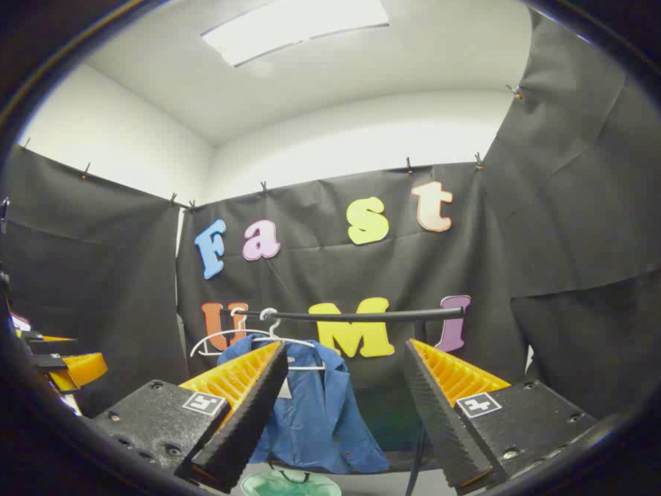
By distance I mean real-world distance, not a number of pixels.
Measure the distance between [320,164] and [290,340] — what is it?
1873mm

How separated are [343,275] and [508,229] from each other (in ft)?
2.60

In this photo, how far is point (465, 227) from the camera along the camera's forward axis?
97.7 cm

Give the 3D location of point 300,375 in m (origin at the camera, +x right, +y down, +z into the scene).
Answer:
(-0.088, 0.390, 0.552)

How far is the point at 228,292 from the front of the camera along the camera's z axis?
1132 mm

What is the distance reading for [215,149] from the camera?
2634 mm

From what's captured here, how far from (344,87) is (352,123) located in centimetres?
53.4

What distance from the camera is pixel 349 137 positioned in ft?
6.75

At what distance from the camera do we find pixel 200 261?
1.22 m

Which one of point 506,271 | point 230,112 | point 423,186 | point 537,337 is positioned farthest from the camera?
point 230,112

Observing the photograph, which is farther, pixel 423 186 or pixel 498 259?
pixel 423 186

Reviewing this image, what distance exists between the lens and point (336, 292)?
3.362 feet

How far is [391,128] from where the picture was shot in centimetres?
194.9

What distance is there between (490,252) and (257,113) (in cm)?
278.4

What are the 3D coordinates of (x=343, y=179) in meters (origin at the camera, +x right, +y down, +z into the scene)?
(0.067, -0.412, 1.206)

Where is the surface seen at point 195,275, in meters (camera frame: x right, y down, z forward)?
(-0.775, 0.171, 1.193)

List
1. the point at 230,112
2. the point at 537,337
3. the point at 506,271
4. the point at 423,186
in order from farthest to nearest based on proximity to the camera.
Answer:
1. the point at 230,112
2. the point at 423,186
3. the point at 506,271
4. the point at 537,337

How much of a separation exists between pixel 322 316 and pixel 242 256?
0.85 m

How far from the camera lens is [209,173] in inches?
99.05

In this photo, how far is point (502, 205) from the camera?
2.828ft

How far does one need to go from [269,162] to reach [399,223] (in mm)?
1777

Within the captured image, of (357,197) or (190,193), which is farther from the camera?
(190,193)

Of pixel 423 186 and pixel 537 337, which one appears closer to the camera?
pixel 537 337
